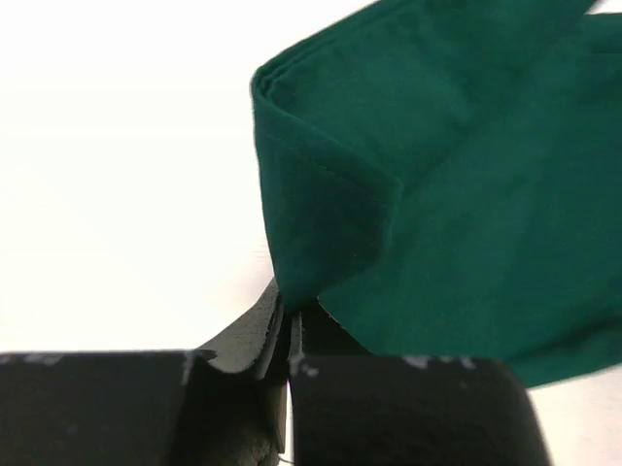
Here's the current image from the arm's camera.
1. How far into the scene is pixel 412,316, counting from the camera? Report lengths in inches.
12.2 in
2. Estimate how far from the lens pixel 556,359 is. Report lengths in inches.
12.2 in
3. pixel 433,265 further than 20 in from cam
no
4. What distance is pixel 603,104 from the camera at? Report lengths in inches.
12.2 in
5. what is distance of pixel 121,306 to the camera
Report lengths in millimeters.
332 mm
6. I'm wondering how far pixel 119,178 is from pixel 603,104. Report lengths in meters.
0.413 m
